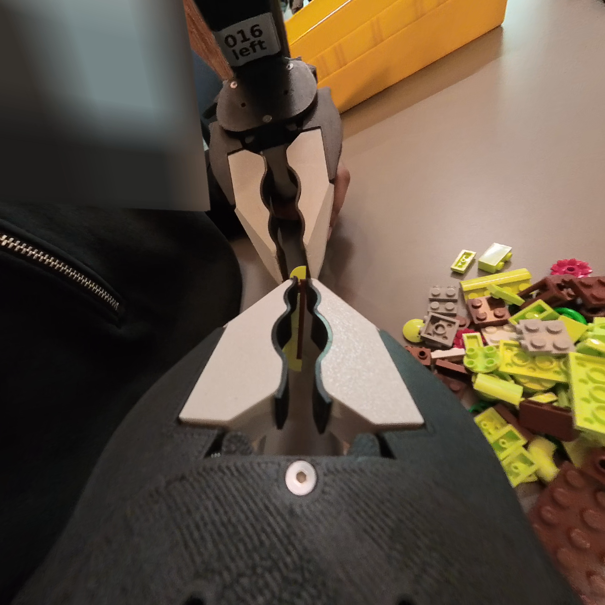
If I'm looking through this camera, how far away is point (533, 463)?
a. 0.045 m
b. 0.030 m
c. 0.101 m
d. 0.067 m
c.
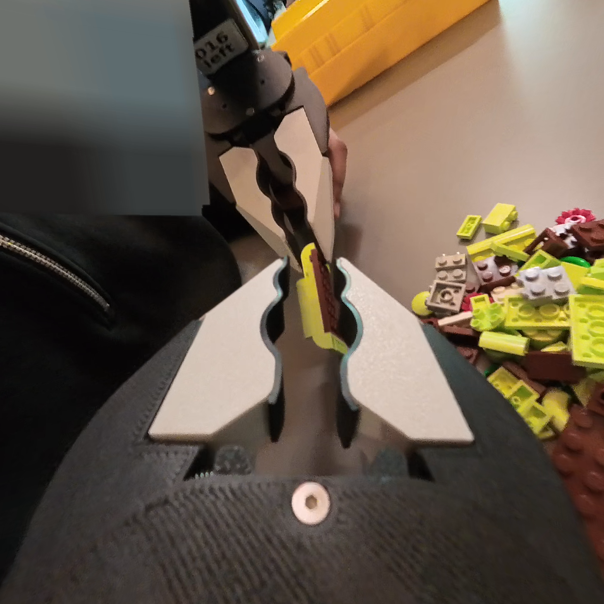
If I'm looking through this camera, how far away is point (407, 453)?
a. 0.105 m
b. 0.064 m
b.
